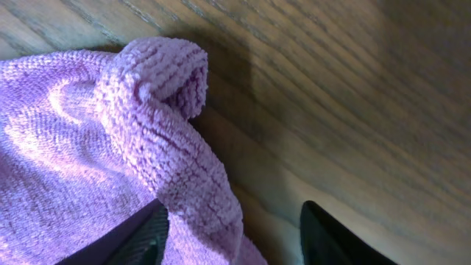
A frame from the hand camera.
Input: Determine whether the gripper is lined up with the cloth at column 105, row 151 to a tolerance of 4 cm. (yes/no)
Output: No.
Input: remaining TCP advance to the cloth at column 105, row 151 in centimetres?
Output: 2.2 cm.
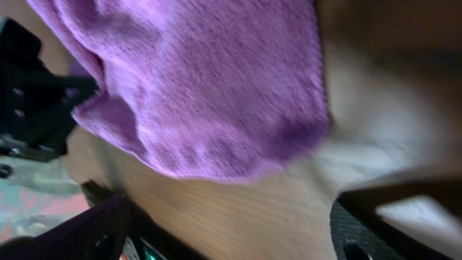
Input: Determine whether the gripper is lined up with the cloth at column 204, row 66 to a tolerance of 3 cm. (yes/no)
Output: No.
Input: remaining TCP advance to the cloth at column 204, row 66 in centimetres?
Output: 4.1 cm.
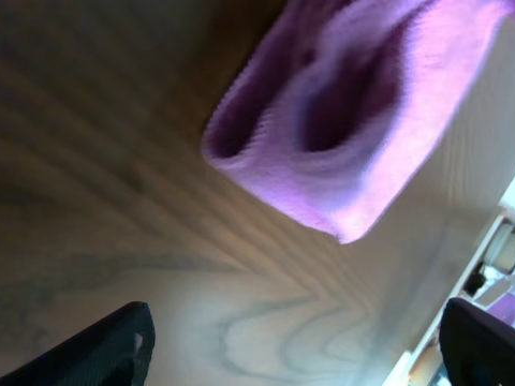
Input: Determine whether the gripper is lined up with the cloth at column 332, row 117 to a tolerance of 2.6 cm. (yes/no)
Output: No.
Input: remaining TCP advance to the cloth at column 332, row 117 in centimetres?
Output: 4.2 cm.
